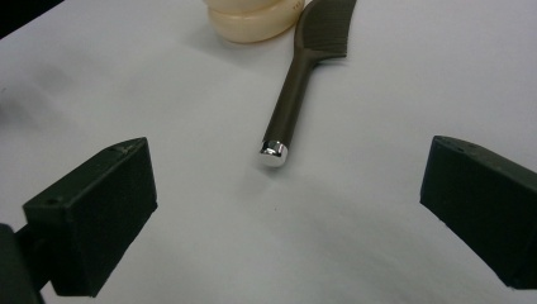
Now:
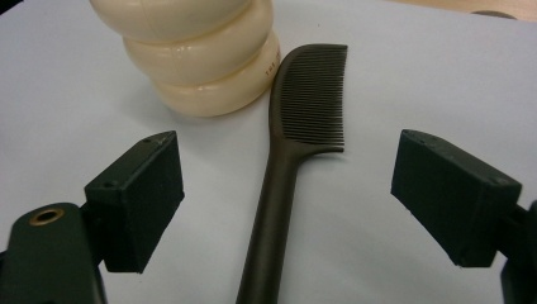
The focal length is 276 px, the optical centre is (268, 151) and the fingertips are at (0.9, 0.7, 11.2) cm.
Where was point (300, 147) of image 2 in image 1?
[315, 54]
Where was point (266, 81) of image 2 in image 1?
[294, 16]
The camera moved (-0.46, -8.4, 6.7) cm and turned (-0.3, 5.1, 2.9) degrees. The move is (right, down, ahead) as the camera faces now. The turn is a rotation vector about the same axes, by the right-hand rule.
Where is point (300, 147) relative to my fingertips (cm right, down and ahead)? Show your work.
Same point in image 1: (315, 54)
Lens distortion: small
Corrected for the turn = (315, 54) rotated by (0.3, -5.1, -2.9) degrees = (285, 52)
Parallax in y = 52 − 147 = -95 px
Pixels from centre = 52 − 151 = -99 px
Depth = (focal length × move down − pixels from centre × move ahead) / parallax = (276 × (-8.4) − (-99) × 6.7) / (-95) = (-2318.4 − (-663.3)) / (-95) = -1655.1 / (-95) = 17.4 cm
Right of the camera = (x − centre x) × depth / focal length = (300 − 268) × 17.4 / 276 = 2.0 cm
Down from the camera = (y − centre y) × depth / focal length = (147 − 151) × 17.4 / 276 = -0.3 cm
Offset = (right, down, depth) − fingertips = (2.0, -0.3, 17.4) − (0.9, 0.7, 11.2) = (1.1, -1.0, 6.2) cm
Between the fingers? no
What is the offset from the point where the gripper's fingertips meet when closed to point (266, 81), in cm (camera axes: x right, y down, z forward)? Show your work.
Same point in image 1: (294, 16)
Lens distortion: small
Corrected for the turn = (294, 16) rotated by (0.3, -5.1, -2.9) degrees = (263, 14)
Parallax in y = 14 − 81 = -67 px
Pixels from centre = 14 − 151 = -137 px
Depth = (focal length × move down − pixels from centre × move ahead) / parallax = (276 × (-8.4) − (-137) × 6.7) / (-67) = (-2318.4 − (-917.9)) / (-67) = -1400.5 / (-67) = 20.9 cm
Right of the camera = (x − centre x) × depth / focal length = (266 − 268) × 20.9 / 276 = -0.2 cm
Down from the camera = (y − centre y) × depth / focal length = (81 − 151) × 20.9 / 276 = -5.3 cm
Offset = (right, down, depth) − fingertips = (-0.2, -5.3, 20.9) − (0.9, 0.7, 11.2) = (-1.1, -6.0, 9.7) cm
Between the fingers? no
